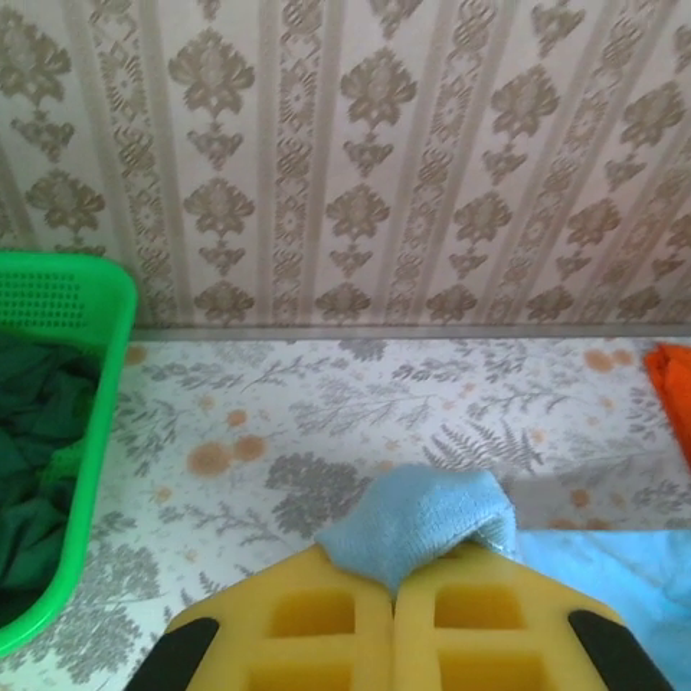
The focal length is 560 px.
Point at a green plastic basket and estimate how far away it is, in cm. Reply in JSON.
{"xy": [68, 298], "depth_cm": 56.9}
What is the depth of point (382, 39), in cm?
46.1
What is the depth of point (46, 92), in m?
0.452
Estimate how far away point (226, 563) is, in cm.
49.7
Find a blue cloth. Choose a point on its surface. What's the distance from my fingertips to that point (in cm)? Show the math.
Where the fingertips would meet: pixel (392, 551), depth ≈ 9.4 cm
Blue cloth: pixel (416, 511), depth ≈ 7.3 cm
Ahead = object depth − fingertip depth = 7.3 − 9.4 = -2.1 cm
Right of the fingertips ≈ 0.3 cm
Down from the fingertips ≈ -1.3 cm
Total distance = √(ahead² + right² + down²) = √((-2.1)² + 0.3² + (-1.3)²) = 2.5 cm
